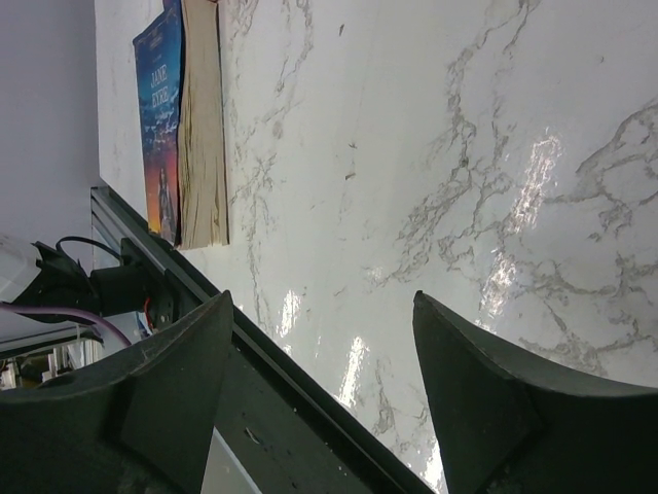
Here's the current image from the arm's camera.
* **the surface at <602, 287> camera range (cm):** 15.6
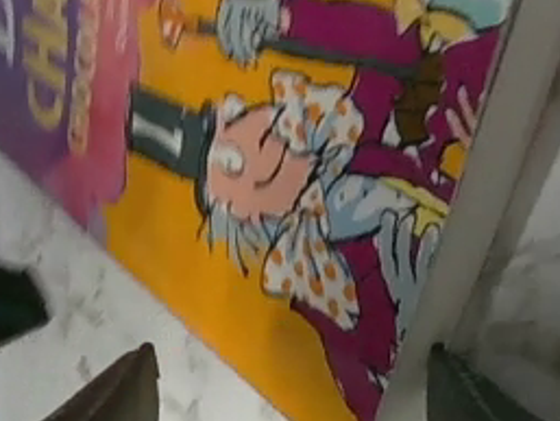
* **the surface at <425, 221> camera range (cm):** 13.0
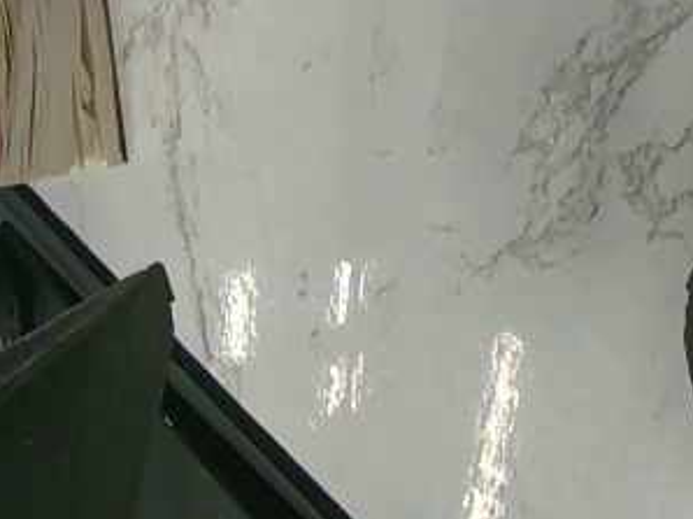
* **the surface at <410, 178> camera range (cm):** 21.5
